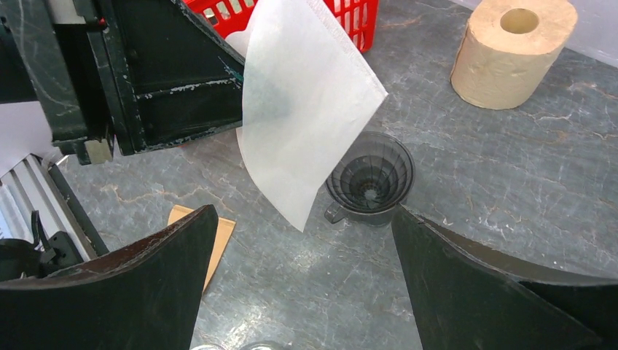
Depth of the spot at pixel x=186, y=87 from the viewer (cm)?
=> 13.8 centimeters.
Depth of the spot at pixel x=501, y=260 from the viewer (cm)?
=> 8.2 centimeters.
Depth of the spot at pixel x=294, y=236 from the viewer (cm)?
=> 44.0 centimeters.
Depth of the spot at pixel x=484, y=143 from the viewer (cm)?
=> 43.5 centimeters.
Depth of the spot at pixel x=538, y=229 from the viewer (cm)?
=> 37.9 centimeters.
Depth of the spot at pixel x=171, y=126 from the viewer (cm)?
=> 14.4 centimeters.
